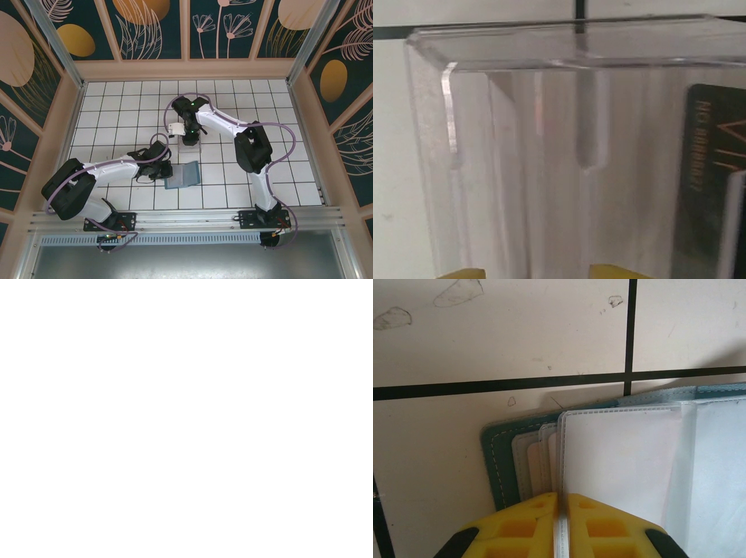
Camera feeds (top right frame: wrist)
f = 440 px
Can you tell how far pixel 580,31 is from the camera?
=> 13.6 cm
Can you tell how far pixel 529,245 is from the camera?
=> 15.9 cm
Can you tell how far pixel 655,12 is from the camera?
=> 13.7 cm
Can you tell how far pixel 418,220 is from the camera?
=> 15.4 cm
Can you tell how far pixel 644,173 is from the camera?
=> 14.6 cm
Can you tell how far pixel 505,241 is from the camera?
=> 15.9 cm
